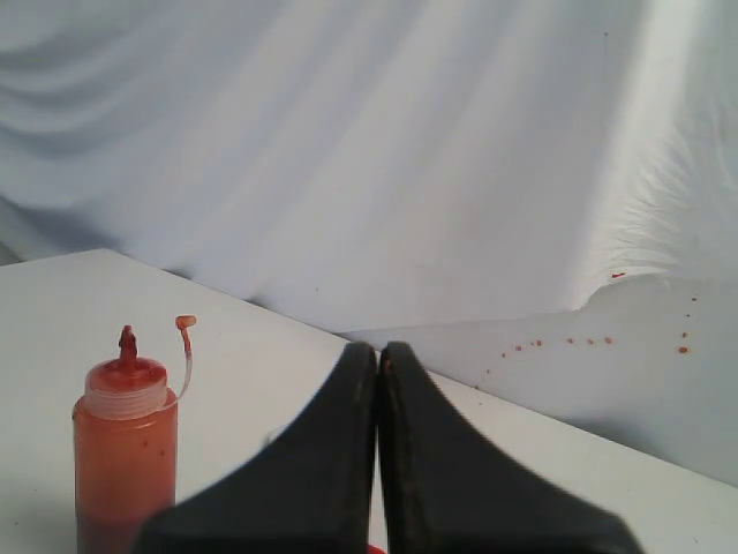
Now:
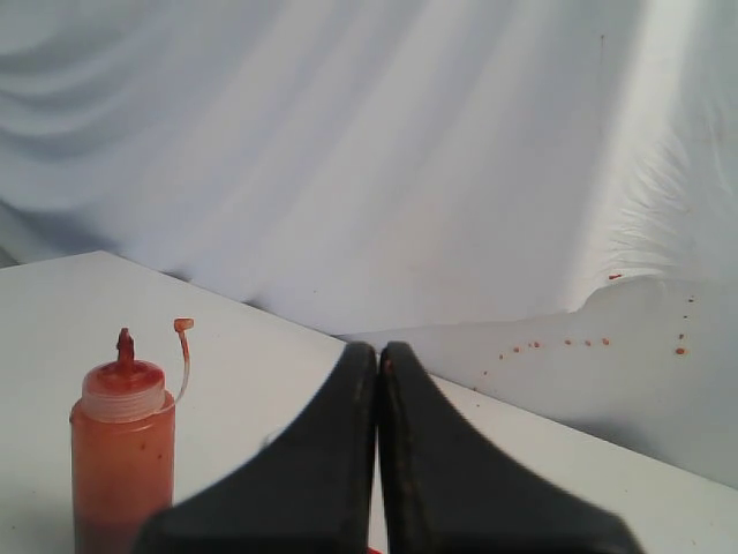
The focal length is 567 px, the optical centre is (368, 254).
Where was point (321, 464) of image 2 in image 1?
on the gripper
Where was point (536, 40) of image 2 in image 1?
[540, 38]
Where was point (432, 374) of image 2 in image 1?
[434, 373]
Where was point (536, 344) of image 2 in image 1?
[539, 342]
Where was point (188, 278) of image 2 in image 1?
[190, 276]
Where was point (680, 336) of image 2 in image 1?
[683, 335]
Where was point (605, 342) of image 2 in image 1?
[608, 340]
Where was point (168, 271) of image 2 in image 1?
[171, 269]
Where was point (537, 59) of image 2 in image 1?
[541, 56]
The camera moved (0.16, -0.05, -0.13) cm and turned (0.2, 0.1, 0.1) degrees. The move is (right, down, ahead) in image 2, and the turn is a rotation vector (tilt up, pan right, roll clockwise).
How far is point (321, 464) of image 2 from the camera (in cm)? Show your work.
In image 1: it moves with the camera, so can't triangulate
Depth by eye: about 7.0 cm
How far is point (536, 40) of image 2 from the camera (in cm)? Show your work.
In image 1: (540, 38)
Lens distortion: small
Corrected for the turn = (540, 38) rotated by (-0.2, -0.1, -0.1) degrees = (538, 40)
Shift in x = 538 - 536 = 2 px, too small to triangulate
Depth by eye: about 66.0 cm
